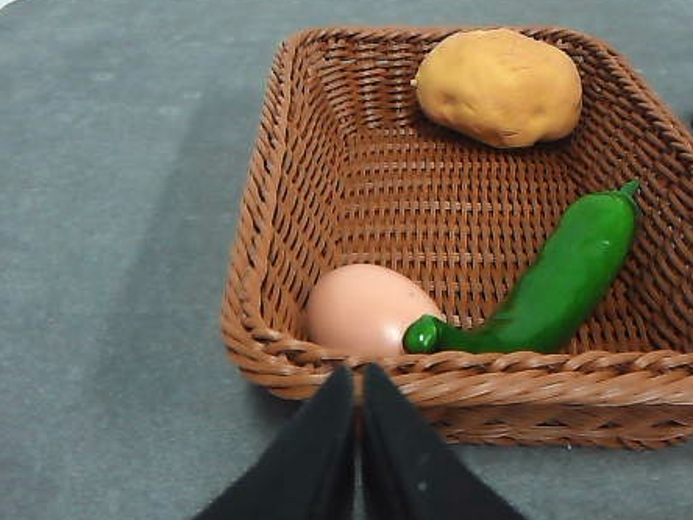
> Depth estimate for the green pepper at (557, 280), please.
10.7 in
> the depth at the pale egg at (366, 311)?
9.6 in
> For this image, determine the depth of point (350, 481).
4.4 in
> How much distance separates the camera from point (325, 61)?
16.7 in
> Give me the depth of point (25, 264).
13.4 in
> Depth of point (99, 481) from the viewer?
9.6 in
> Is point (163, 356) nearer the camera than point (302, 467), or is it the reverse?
Point (302, 467)
